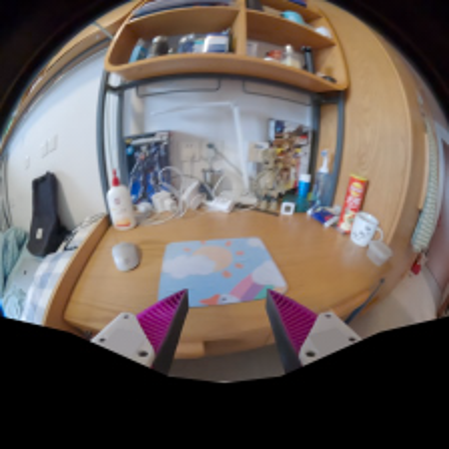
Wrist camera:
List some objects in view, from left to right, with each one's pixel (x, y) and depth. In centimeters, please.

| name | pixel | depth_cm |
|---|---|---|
| white bottle with red nozzle | [119, 201] | 39.7 |
| white computer mouse | [127, 257] | 29.5 |
| white power strip | [221, 203] | 55.6 |
| blue mouse pad | [237, 269] | 30.3 |
| red chip can | [357, 185] | 39.3 |
| white mug | [363, 229] | 34.5 |

